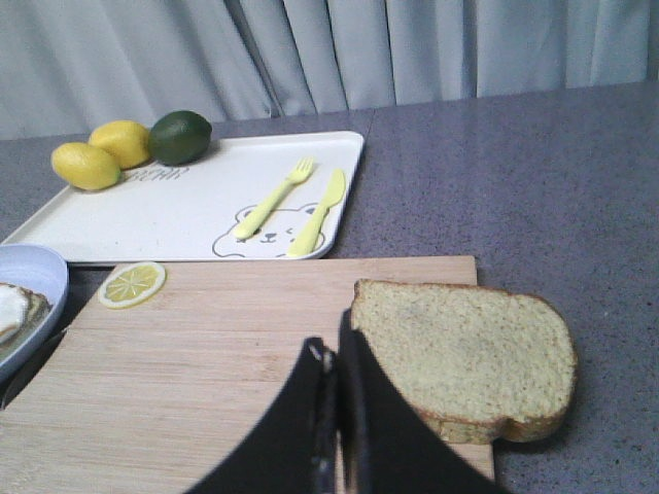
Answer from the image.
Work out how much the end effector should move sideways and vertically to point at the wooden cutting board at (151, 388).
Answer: left by 126 mm; down by 154 mm
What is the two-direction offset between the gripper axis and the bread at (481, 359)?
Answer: right by 90 mm; down by 108 mm
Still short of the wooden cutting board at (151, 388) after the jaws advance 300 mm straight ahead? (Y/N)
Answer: N
